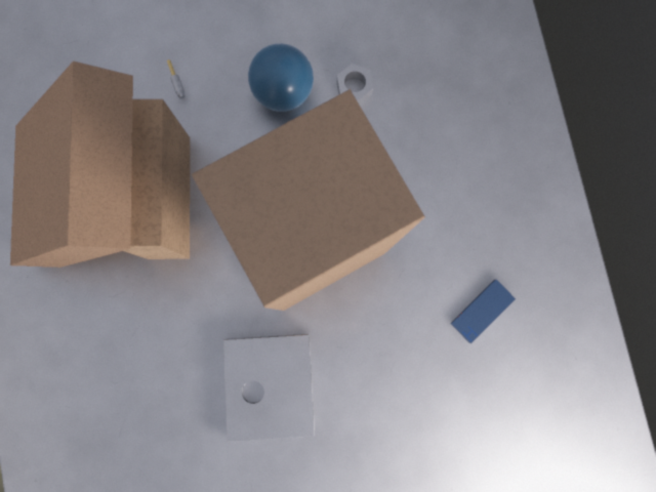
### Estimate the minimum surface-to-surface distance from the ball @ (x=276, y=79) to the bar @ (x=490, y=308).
0.245 m

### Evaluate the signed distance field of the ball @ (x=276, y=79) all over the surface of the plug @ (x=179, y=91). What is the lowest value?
0.068 m

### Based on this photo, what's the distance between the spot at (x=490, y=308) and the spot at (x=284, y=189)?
0.283 m

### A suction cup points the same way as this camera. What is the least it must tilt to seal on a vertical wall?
83°

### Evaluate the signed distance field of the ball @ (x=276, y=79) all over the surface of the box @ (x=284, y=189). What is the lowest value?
0.068 m

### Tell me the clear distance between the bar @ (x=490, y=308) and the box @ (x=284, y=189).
0.090 m

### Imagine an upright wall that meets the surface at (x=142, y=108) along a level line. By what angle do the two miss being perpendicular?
0°

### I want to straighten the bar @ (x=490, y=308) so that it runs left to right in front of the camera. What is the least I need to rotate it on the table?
44°

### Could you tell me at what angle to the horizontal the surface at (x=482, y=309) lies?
0°

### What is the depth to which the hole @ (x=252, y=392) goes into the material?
0.008 m

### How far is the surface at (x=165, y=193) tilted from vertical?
2°

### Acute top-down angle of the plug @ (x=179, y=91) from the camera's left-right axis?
69°

